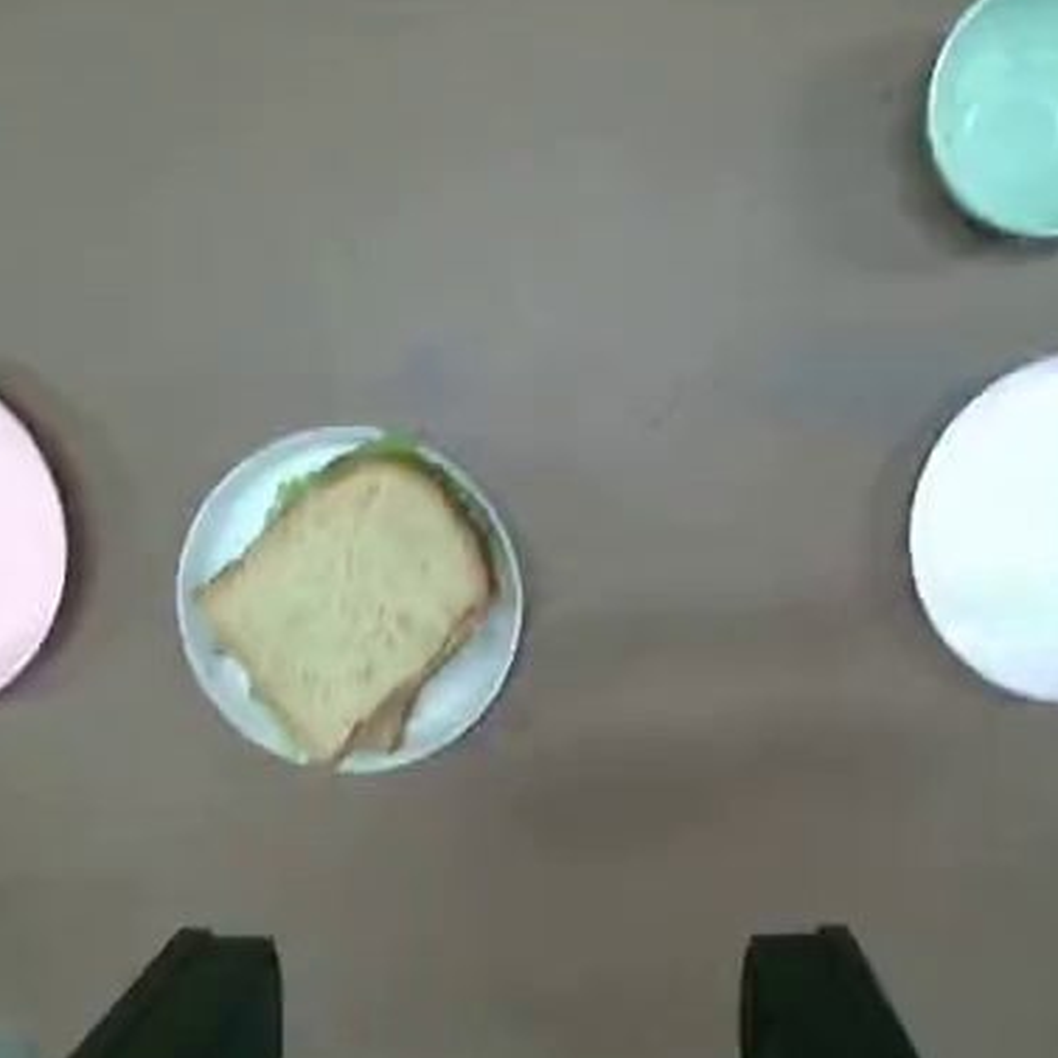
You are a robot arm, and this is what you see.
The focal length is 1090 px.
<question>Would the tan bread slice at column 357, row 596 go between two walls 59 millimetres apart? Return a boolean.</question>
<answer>False</answer>
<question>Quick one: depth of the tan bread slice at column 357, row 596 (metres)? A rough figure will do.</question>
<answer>0.53 metres.</answer>
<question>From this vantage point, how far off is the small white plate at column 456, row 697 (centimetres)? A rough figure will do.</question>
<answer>60 centimetres.</answer>
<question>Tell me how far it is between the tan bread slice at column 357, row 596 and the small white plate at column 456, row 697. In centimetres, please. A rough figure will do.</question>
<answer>10 centimetres.</answer>
